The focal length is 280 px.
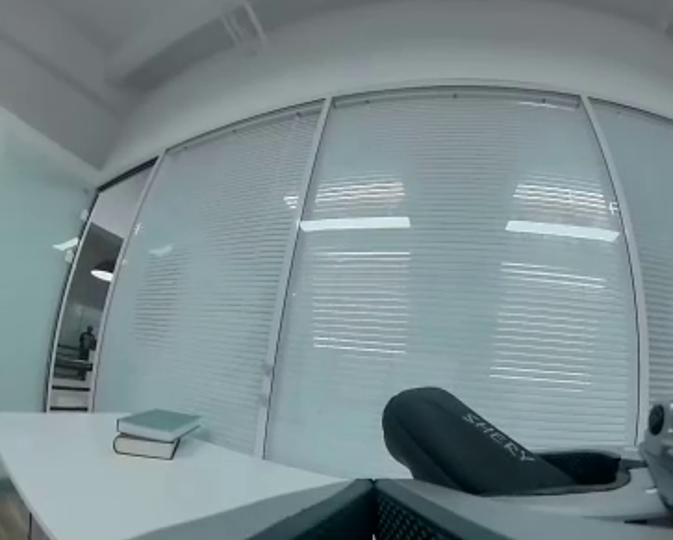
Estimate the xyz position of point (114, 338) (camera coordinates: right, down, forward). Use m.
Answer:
(-1.130, 0.278, 1.215)

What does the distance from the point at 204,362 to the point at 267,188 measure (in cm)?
74.2

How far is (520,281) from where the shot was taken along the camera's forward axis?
0.714m

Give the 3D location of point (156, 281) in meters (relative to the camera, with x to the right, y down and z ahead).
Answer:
(-0.840, 0.017, 1.234)

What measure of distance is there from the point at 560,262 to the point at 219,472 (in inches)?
44.35

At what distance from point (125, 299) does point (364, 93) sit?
1.498 metres

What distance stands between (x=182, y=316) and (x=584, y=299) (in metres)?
1.425

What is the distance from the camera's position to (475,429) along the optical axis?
129 millimetres

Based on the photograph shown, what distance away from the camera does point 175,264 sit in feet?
4.025

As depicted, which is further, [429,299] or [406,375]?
[429,299]

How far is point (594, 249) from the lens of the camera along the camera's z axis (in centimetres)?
67.5

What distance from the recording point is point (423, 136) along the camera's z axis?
105.7 centimetres

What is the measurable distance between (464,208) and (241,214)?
86.2 centimetres

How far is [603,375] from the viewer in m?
0.523

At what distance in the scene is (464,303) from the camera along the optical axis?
0.741 m

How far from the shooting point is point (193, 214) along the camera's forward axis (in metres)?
1.319

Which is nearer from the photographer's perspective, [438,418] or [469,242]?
[438,418]

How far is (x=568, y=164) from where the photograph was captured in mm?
823

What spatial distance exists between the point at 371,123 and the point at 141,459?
55.47 inches

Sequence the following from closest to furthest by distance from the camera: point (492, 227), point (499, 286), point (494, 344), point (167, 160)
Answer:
1. point (494, 344)
2. point (499, 286)
3. point (492, 227)
4. point (167, 160)

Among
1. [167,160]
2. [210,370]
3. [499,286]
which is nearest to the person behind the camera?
[499,286]

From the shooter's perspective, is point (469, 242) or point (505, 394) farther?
point (469, 242)

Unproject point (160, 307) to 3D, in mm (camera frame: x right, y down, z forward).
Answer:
(-784, 130, 1160)
